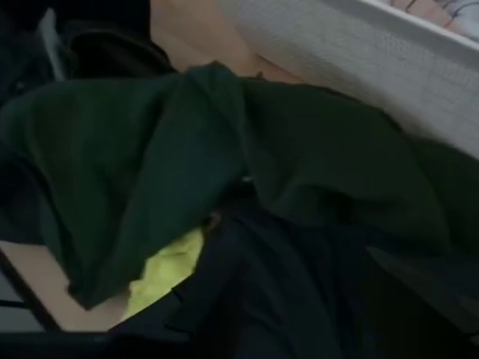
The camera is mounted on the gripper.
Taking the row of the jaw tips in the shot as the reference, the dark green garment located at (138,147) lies above it.
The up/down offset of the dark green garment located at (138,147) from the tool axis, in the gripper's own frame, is 0.026 m down.
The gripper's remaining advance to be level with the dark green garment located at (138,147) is 0.280 m.
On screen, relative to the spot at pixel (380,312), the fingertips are higher.
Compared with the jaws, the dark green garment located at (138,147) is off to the left.
